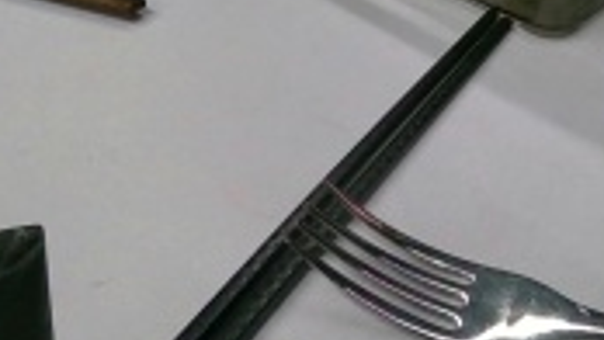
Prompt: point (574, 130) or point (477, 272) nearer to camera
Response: point (477, 272)

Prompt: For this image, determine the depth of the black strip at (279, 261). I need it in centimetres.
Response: 18.6 cm

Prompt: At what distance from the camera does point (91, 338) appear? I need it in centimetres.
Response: 17.8 cm

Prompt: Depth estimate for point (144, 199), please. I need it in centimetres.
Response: 20.9 cm

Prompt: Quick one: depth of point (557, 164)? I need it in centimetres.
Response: 19.8 cm

